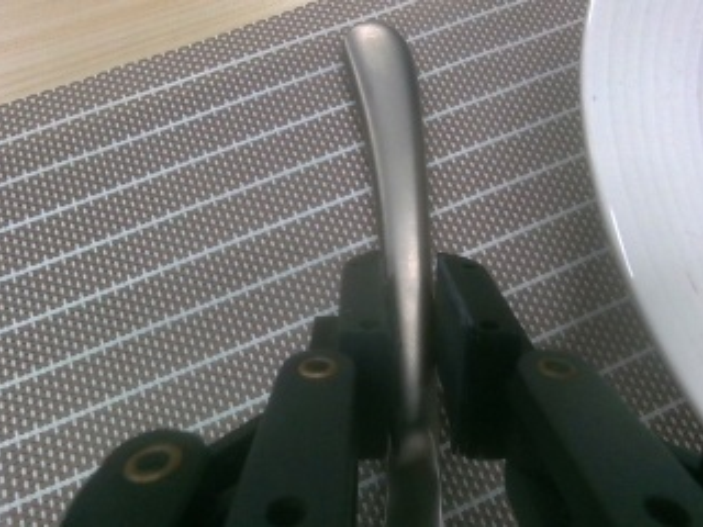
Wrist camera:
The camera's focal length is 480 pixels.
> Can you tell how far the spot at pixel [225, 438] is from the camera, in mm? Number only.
69
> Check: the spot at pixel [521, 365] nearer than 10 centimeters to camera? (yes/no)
Yes.
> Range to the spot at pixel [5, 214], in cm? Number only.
12.1
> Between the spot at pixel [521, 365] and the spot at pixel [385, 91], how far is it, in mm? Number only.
73
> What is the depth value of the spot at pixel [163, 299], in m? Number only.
0.115
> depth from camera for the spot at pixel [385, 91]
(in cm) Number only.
11.3
